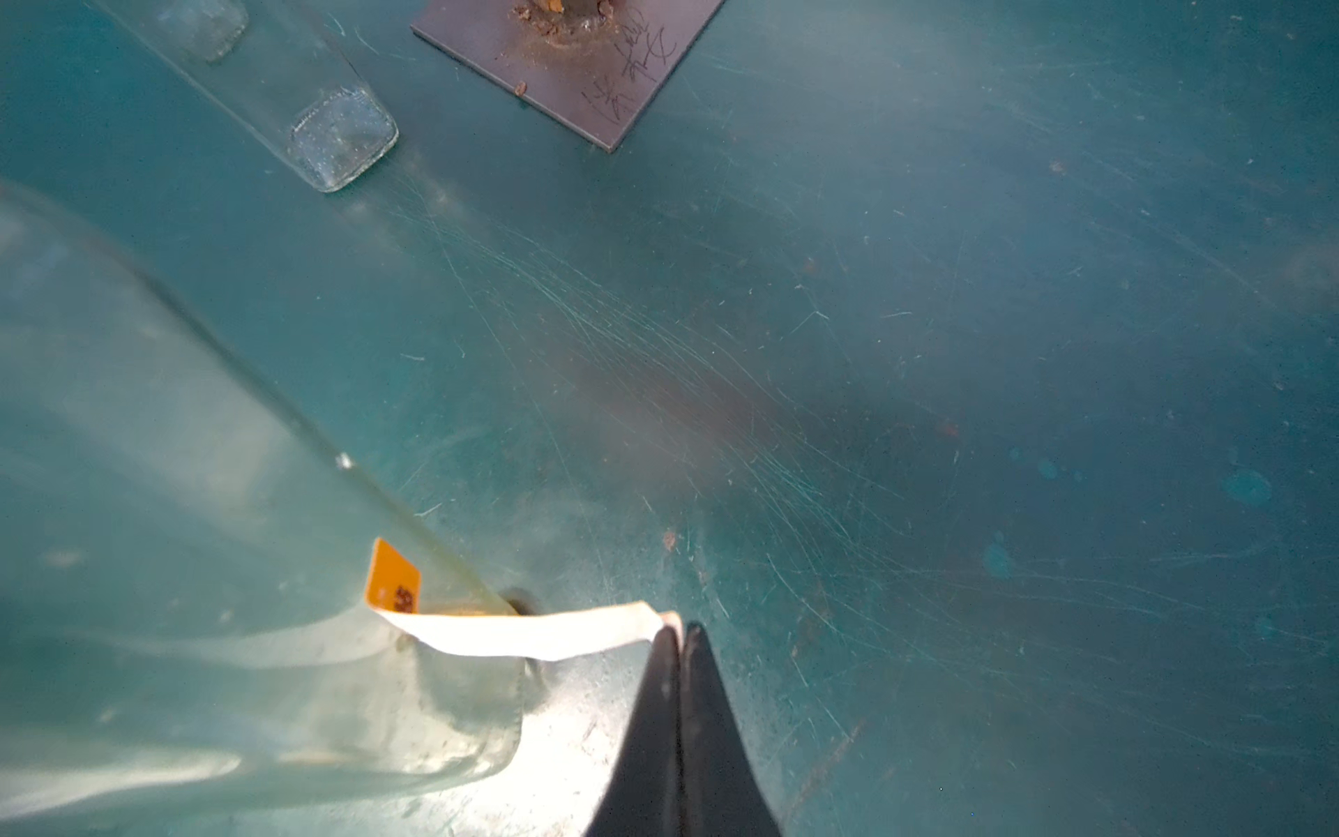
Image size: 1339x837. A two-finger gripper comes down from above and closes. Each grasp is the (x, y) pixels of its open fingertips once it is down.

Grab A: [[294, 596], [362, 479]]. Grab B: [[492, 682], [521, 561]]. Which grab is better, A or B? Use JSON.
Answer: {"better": "B", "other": "misses"}

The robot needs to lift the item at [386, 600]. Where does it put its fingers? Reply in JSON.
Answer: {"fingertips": [[485, 671], [508, 571]]}

